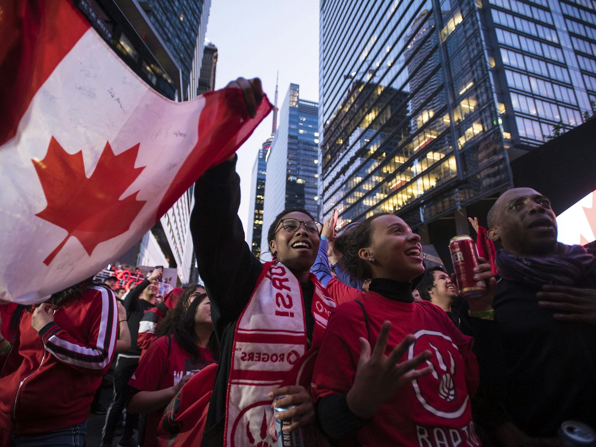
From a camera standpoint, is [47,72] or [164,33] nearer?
[47,72]

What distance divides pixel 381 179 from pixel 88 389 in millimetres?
49347

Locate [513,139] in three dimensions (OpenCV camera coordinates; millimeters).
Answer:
(17630, -6854, 26540)

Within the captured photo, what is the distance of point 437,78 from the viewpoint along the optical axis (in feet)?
120

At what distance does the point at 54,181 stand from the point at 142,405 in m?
1.83

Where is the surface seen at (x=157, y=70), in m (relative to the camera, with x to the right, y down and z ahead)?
(-16.35, -17.80, 35.81)

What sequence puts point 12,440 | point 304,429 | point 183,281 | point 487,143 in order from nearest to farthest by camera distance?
point 304,429 → point 12,440 → point 487,143 → point 183,281

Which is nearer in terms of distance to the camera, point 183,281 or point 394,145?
point 394,145

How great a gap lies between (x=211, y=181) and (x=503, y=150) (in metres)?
30.0

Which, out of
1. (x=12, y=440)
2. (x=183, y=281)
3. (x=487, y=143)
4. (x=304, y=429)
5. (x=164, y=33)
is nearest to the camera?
(x=304, y=429)

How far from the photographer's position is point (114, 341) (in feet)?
7.22

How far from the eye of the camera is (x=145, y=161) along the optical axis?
152 centimetres

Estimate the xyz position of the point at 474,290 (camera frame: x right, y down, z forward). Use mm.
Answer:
(901, 346, 1648)

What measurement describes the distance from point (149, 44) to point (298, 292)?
4287 cm

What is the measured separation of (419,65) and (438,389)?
152ft

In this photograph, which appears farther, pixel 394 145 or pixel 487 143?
pixel 394 145

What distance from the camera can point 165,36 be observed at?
141 feet

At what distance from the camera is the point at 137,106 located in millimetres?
1519

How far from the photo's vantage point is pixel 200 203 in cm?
147

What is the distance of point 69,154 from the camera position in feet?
4.77

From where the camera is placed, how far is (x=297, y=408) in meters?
1.19

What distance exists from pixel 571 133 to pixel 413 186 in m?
33.5

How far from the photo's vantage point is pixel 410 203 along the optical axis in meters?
40.0
